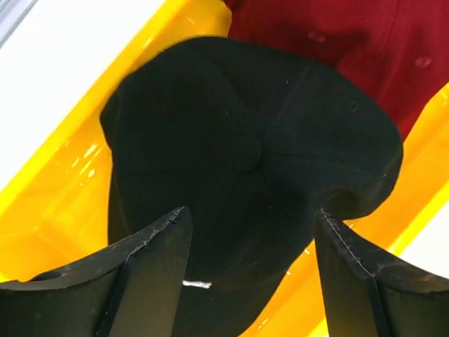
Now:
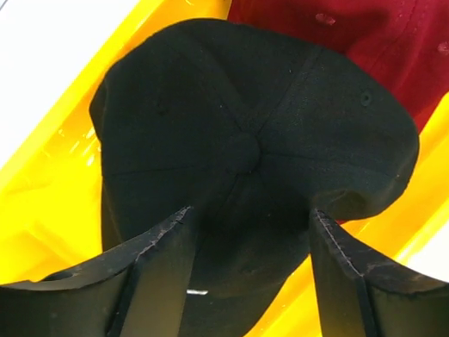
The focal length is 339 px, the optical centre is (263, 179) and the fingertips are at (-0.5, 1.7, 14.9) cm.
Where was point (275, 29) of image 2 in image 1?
[272, 46]
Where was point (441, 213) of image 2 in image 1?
[426, 210]
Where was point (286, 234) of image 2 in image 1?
[285, 228]
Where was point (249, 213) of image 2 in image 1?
[251, 205]
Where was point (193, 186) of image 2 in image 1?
[200, 183]
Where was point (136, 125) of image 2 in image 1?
[147, 131]
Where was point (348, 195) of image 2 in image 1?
[342, 193]
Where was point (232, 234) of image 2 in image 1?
[236, 224]
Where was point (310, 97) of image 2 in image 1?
[304, 105]
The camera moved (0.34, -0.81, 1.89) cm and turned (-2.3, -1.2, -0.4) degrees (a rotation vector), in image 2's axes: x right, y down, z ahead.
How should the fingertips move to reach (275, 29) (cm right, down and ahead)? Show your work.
In image 1: (272, 46)
Lens distortion: small
With the camera's turn undone = (272, 46) rotated by (2.3, 1.2, 0.4) degrees = (280, 30)
Disparity in x = 280 - 275 = 5 px, too small to triangulate
Estimated depth ≈ 17.5 cm
Right of the camera = (x - centre x) × depth / focal length = (275 - 263) × 17.5 / 339 = 0.6 cm
Down from the camera = (y - centre y) × depth / focal length = (29 - 179) × 17.5 / 339 = -7.7 cm
Offset = (right, down, depth) - fingertips = (0.6, -7.7, 17.5) - (-0.5, 1.7, 14.9) = (1.1, -9.4, 2.6) cm
If I closed now, would that point be between the fingertips? no
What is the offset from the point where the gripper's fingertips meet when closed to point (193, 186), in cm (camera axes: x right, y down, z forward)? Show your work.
In image 1: (200, 183)
Lens distortion: small
With the camera's turn undone = (200, 183) rotated by (2.3, 1.2, 0.4) degrees = (207, 169)
Disparity in y = 169 - 186 = -17 px
Pixels from centre = 169 - 179 = -10 px
Depth = (focal length × move down - pixels from centre × move ahead) / disparity = (339 × (-0.81) - (-10) × 1.89) / (-17) = (-274.59 - (-18.9)) / (-17) = -255.69 / (-17) = 15.0 cm
Right of the camera = (x - centre x) × depth / focal length = (193 - 263) × 15.0 / 339 = -3.1 cm
Down from the camera = (y - centre y) × depth / focal length = (186 - 179) × 15.0 / 339 = 0.3 cm
Offset = (right, down, depth) - fingertips = (-3.1, 0.3, 15.0) - (-0.5, 1.7, 14.9) = (-2.6, -1.4, 0.1) cm
If I closed now, would that point be between the fingertips? maybe
